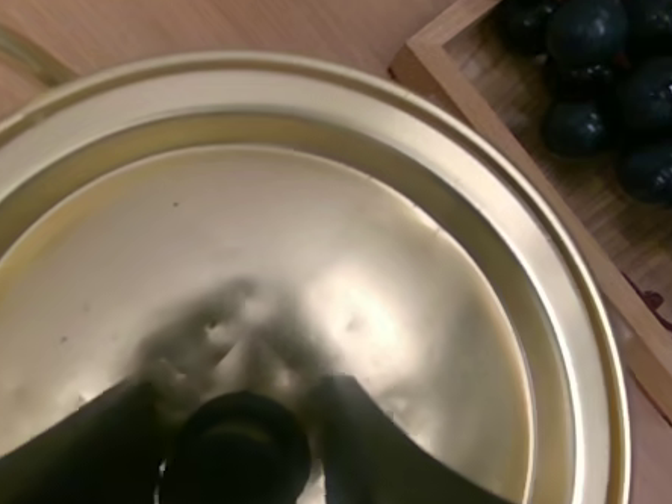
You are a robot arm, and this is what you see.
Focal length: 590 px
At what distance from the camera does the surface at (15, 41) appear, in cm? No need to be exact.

roughly 12 cm

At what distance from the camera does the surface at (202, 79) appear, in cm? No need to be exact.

roughly 12 cm

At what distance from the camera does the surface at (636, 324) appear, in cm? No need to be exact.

roughly 19 cm

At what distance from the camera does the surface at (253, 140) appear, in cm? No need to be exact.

roughly 13 cm

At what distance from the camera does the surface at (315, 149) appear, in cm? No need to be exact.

roughly 13 cm

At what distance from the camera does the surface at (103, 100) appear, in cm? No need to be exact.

roughly 12 cm

